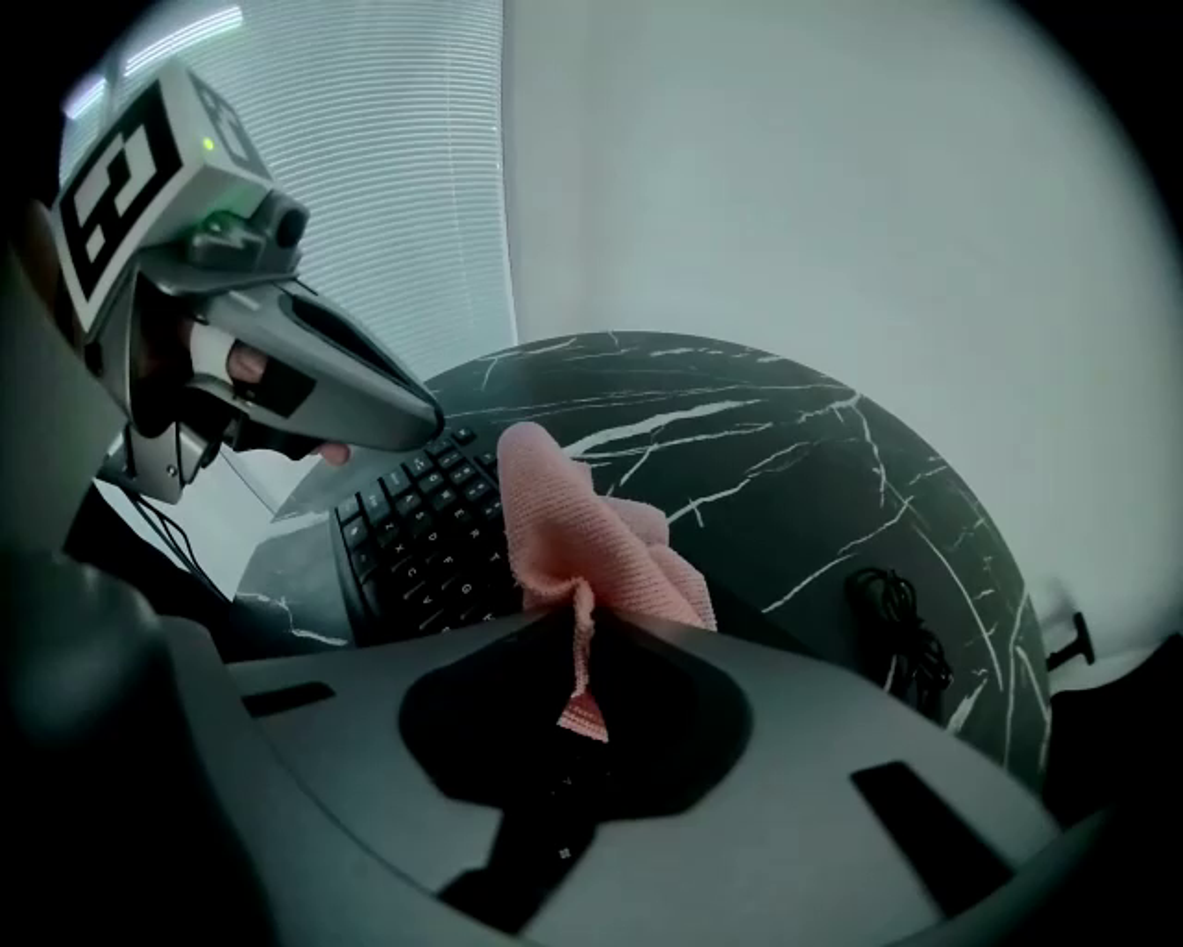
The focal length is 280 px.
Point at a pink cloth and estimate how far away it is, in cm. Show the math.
Pixel: (588, 550)
Edge pixels: (523, 594), (670, 549)
Size in the image = √((670 − 523)² + (594 − 549)²) = 154 px
Physical size ≈ 6.7 cm
Distance = focal length × physical size ÷ size in the image = 280 × 6.7 ÷ 154 = 12.2 cm
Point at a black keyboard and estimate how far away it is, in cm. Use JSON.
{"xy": [426, 553], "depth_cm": 13.3}
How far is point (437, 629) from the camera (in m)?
0.107
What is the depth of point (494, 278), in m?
0.808
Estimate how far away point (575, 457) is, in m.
0.216
